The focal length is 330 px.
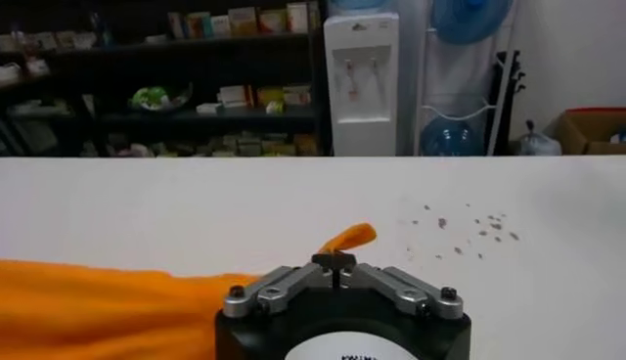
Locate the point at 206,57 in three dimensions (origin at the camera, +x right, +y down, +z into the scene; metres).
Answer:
(-0.618, -0.711, 1.815)

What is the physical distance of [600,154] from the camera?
1.369m

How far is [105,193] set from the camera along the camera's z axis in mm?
496

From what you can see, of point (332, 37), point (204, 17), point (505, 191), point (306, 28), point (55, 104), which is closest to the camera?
point (505, 191)

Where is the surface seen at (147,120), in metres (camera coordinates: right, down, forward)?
(-0.940, -0.348, 1.788)

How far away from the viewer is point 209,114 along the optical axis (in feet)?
5.682

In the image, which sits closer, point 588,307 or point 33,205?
point 588,307

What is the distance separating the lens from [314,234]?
14.41 inches

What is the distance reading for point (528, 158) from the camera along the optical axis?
0.446m

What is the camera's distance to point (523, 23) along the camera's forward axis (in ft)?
4.713

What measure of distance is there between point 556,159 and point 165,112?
1.839m

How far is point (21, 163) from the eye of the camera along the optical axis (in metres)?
0.628

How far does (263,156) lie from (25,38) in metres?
1.292

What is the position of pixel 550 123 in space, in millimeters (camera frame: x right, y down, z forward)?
(1181, -302, 1623)

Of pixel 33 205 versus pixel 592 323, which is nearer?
pixel 592 323

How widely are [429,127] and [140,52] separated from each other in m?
1.687

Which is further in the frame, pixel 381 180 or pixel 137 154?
pixel 137 154

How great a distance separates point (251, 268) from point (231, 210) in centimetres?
11.3

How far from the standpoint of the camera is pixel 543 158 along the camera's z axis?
0.442 metres

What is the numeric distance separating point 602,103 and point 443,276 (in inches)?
71.53

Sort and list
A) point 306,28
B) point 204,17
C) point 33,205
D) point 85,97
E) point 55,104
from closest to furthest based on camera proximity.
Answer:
point 33,205, point 306,28, point 204,17, point 85,97, point 55,104

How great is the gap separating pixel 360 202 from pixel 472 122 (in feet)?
4.297

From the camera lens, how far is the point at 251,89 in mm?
1781
